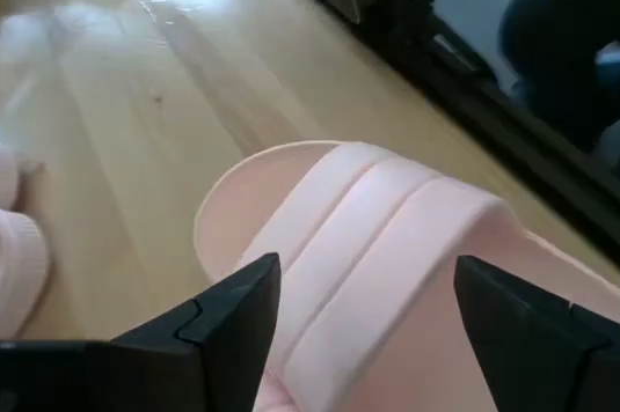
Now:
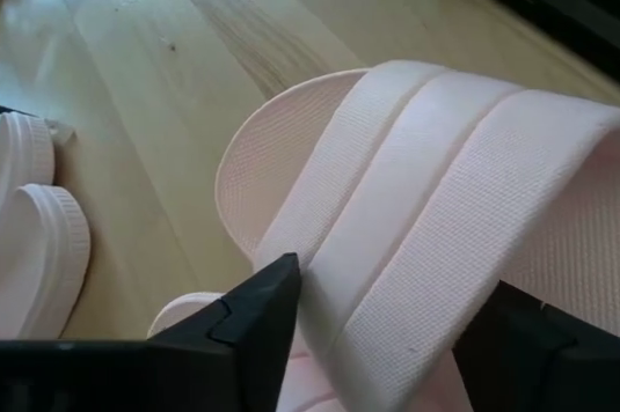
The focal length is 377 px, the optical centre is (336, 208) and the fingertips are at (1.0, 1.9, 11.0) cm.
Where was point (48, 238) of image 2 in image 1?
[6, 261]
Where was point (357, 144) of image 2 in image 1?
[319, 203]
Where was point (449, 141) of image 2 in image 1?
[385, 209]
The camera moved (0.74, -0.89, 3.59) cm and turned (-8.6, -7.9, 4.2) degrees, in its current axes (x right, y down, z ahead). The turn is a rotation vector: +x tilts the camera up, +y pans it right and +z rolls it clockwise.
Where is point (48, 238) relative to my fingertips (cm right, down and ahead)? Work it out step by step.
Same point in image 1: (6, 261)
Lens distortion: small
With the camera's turn undone = (6, 261) rotated by (8.6, 7.9, -4.2) degrees = (94, 221)
Parallax in x = 94 - 48 = 46 px
Pixels from centre = 94 - 336 = -242 px
Depth = (focal length · move right - pixels from centre · move ahead) / parallax = (377 · 0.74 - (-242) · 3.59) / 46 = (278.98 - (-868.78)) / 46 = 1147.76 / 46 = 25.0 cm
Right of the camera ≈ -19.4 cm
Down from the camera ≈ 2.0 cm
Offset = (right, down, depth) - fingertips = (-19.4, 2.0, 25.0) - (1.0, 1.9, 11.0) = (-20.4, 0.1, 14.0) cm
Between the fingers? no
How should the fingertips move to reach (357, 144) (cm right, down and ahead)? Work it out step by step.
Same point in image 1: (319, 203)
Lens distortion: small, but the point shifts too little to triangulate reliably
Depth by eye ≈ 11.1 cm
Right of the camera = (x - centre x) · depth / focal length = (357 - 336) · 11.1 / 377 = 0.6 cm
Down from the camera = (y - centre y) · depth / focal length = (144 - 208) · 11.1 / 377 = -1.9 cm
Offset = (right, down, depth) - fingertips = (0.6, -1.9, 11.1) - (1.0, 1.9, 11.0) = (-0.4, -3.8, 0.1) cm
Between the fingers? no
